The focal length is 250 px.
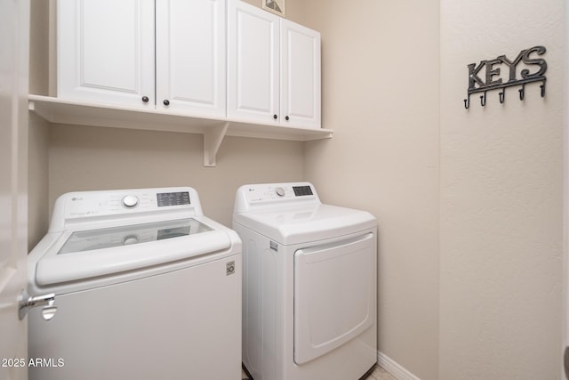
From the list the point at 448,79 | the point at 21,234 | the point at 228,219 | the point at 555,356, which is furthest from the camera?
the point at 228,219

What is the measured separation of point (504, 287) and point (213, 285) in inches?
49.5

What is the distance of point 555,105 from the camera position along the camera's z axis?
3.06ft

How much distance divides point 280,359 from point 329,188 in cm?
126

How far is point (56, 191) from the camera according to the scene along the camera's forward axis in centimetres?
140

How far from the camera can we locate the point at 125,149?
1.57 metres

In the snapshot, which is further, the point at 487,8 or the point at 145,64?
the point at 145,64

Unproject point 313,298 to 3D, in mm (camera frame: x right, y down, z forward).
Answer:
(147, 553, 1251)

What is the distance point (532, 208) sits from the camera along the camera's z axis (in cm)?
100

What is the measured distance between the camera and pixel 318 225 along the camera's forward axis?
130 cm

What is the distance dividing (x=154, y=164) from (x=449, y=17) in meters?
1.88

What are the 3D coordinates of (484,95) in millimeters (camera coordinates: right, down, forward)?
(902, -424, 1103)

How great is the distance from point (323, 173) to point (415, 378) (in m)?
1.50

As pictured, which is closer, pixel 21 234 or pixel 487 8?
pixel 21 234

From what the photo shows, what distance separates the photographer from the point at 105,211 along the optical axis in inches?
49.9

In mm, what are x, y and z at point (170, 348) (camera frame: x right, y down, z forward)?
(-434, 601, 932)

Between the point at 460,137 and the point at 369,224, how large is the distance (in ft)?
2.18

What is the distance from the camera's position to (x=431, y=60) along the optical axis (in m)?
1.36

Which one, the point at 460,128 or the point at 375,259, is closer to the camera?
the point at 460,128

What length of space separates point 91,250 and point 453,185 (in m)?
1.60

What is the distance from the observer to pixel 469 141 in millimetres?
1156

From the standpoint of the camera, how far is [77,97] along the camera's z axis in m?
1.18

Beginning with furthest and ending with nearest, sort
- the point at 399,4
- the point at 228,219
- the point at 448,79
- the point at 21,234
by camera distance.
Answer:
the point at 228,219 > the point at 399,4 > the point at 448,79 > the point at 21,234
